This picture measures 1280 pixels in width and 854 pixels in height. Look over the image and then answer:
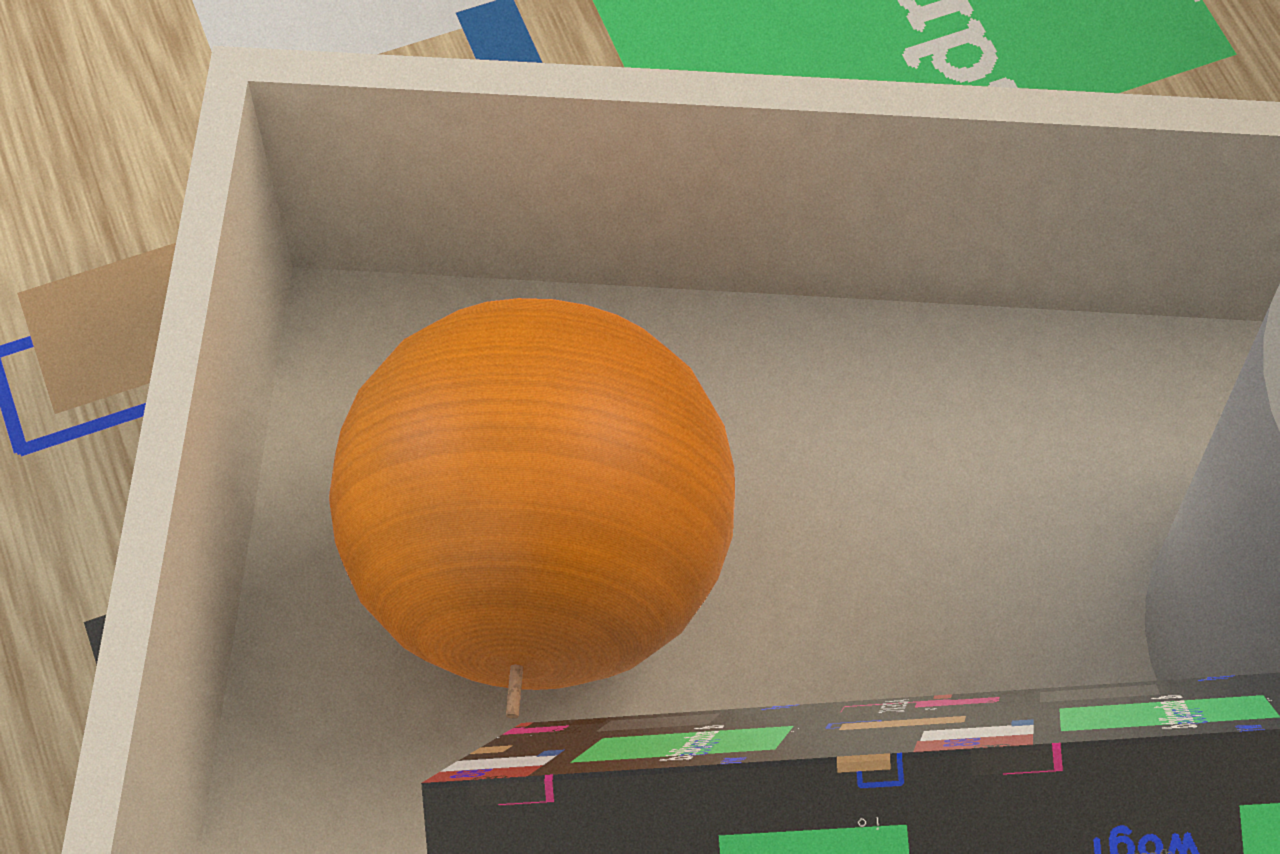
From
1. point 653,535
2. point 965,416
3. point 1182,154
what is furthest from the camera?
point 965,416

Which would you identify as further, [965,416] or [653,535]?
[965,416]

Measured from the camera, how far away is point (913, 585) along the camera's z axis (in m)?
0.52

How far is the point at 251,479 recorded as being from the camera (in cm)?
52.0

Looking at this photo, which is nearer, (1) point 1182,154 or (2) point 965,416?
(1) point 1182,154

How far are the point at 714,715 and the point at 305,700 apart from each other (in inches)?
4.92

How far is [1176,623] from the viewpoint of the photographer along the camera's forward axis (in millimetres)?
485

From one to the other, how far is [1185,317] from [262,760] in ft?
0.76

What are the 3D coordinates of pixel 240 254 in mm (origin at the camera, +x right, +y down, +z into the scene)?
(-83, -36, 494)

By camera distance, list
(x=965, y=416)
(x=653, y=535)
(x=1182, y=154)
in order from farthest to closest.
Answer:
(x=965, y=416) → (x=1182, y=154) → (x=653, y=535)

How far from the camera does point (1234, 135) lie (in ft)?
1.59

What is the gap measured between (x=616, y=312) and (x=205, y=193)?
11.0 cm

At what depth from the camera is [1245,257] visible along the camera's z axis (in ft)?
1.72

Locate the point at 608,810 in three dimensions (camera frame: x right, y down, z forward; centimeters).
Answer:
(-0.5, 5.6, 35.0)

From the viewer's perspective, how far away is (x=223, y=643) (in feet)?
1.64

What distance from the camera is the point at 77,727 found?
1.652 feet

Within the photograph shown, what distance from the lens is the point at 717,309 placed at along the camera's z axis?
1.801 ft

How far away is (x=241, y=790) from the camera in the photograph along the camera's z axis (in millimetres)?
494

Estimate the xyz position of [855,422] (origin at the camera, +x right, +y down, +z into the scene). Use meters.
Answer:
(0.048, -0.001, 0.535)

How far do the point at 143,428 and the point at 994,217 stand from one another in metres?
0.19

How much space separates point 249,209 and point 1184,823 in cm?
25.0

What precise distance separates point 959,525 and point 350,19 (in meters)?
0.20
